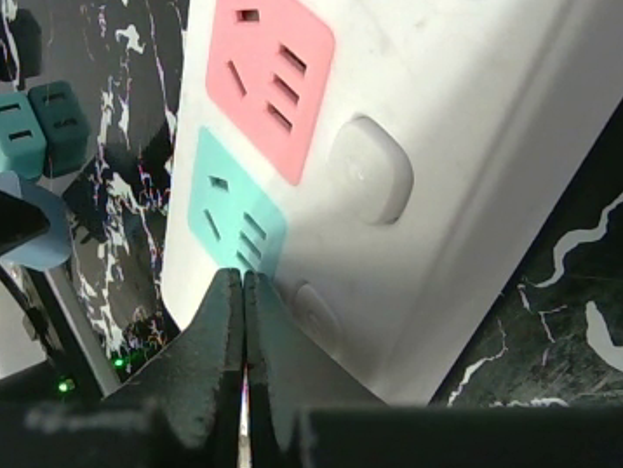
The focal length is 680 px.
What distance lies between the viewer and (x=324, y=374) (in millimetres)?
90

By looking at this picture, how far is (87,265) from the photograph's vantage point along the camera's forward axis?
0.376 m

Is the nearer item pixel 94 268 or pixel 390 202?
pixel 390 202

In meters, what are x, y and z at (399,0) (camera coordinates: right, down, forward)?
(0.012, -0.031, 0.091)

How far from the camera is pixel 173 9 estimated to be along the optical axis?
0.668 ft

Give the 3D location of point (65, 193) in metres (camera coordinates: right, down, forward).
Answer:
(-0.136, -0.022, 0.367)

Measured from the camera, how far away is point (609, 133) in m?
0.108

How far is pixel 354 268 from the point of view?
12.0 cm

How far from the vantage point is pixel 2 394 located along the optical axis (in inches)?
16.85

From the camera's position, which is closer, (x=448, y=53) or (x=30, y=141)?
(x=448, y=53)

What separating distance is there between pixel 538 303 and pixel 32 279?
409 millimetres

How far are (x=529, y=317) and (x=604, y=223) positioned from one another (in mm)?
27

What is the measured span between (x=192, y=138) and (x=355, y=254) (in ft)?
0.183

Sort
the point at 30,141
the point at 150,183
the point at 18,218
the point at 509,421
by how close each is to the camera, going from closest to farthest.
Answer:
1. the point at 509,421
2. the point at 150,183
3. the point at 18,218
4. the point at 30,141

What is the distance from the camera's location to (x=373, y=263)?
4.54 inches

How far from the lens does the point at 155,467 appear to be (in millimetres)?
38

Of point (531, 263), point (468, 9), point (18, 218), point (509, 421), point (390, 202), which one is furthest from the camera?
point (18, 218)

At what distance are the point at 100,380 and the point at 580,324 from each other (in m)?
0.354

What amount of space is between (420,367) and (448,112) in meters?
0.051

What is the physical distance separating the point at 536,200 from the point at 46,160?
1.087 feet

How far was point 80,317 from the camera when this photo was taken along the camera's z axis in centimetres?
44.3

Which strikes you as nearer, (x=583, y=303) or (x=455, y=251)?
(x=455, y=251)

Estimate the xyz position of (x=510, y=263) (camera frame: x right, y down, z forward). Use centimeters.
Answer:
(3.4, 0.5, 11.9)
